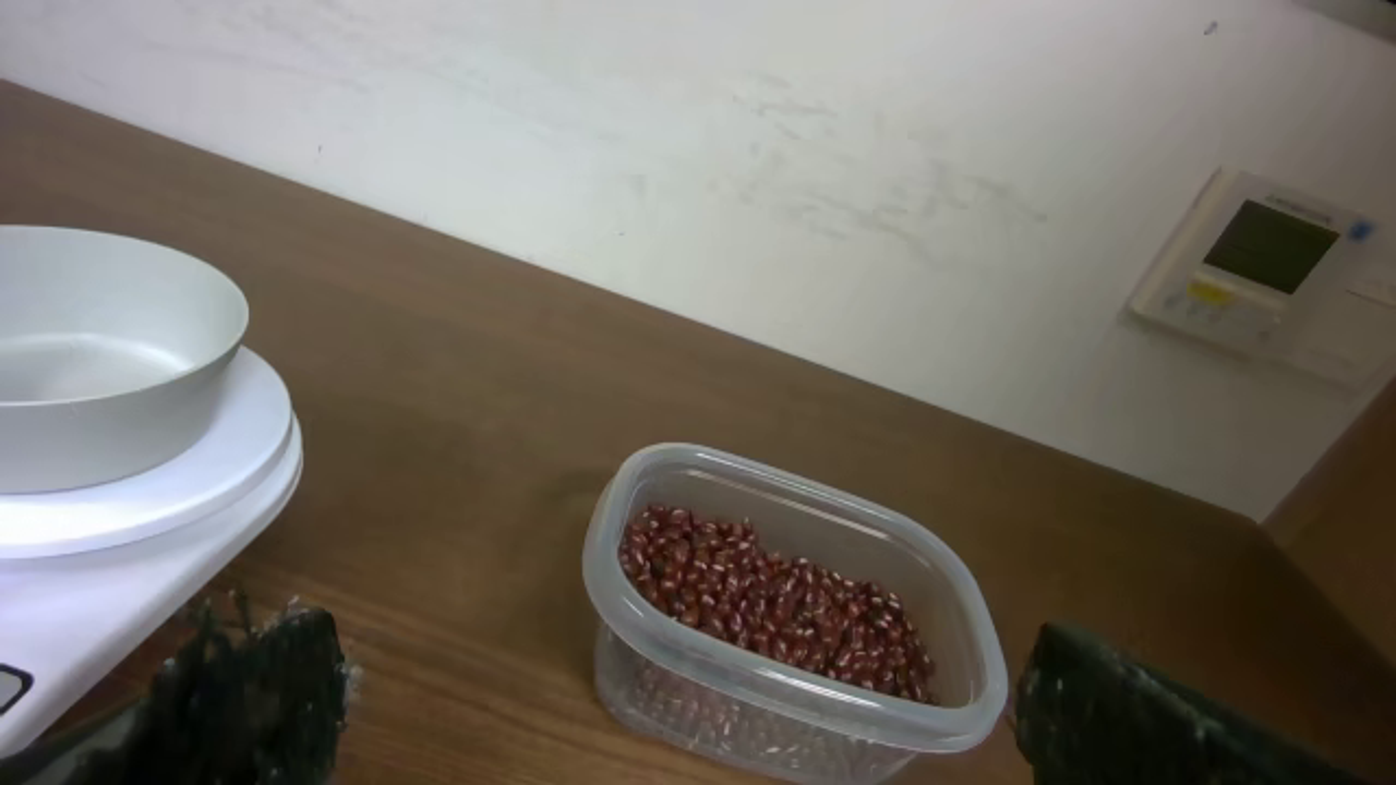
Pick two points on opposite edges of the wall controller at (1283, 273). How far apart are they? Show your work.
Actual size ≈ 13.0 cm
Edges: (1252, 357), (1312, 197)
Apparent size = √((1312 − 1252)² + (357 − 197)²) = 171 px
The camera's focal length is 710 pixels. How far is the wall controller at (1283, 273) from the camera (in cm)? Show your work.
Depth = focal length × actual size / apparent size = 710 × 13.0 / 171 = 54.0 cm
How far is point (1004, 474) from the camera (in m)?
0.57
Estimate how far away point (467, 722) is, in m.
0.26
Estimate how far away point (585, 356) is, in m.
0.51
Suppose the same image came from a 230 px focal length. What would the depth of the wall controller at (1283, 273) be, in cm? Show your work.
Depth = focal length × actual size / apparent size = 230 × 13.0 / 171 = 17.5 cm
